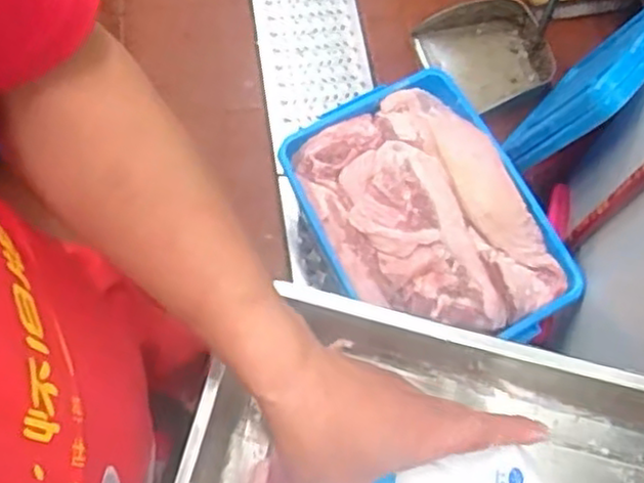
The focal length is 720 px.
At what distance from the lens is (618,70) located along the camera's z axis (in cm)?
111.2

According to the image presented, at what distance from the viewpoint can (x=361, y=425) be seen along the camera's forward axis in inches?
15.78

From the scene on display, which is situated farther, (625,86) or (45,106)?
(625,86)

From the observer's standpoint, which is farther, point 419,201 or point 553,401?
point 419,201

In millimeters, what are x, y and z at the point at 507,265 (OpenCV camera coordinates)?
(311, 38, 1205)

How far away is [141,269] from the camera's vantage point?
15.40 inches

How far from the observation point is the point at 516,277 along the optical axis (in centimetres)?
120.3

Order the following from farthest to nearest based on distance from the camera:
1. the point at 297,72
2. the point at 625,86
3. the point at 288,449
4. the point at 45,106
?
1. the point at 297,72
2. the point at 625,86
3. the point at 288,449
4. the point at 45,106

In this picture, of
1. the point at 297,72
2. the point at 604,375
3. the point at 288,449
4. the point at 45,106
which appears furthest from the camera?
the point at 297,72

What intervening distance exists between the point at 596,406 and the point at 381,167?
0.702m

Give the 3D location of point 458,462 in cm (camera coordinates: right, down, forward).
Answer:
(8.2, 13.1, 44.6)

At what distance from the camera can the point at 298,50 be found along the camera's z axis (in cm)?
165.3

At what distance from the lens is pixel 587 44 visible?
1.761 meters

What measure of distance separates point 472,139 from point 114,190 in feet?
3.253

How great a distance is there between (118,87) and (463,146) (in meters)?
0.972

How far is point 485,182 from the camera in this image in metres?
1.246

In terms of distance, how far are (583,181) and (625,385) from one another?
97.0 centimetres

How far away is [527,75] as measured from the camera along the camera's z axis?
1.646m

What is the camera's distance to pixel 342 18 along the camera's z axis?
167.3 centimetres

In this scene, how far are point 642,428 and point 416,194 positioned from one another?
69.4 centimetres

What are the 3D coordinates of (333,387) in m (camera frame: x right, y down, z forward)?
(0.006, 0.078, 0.401)

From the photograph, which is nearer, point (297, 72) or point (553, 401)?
point (553, 401)

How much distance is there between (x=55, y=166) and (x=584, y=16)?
1641mm
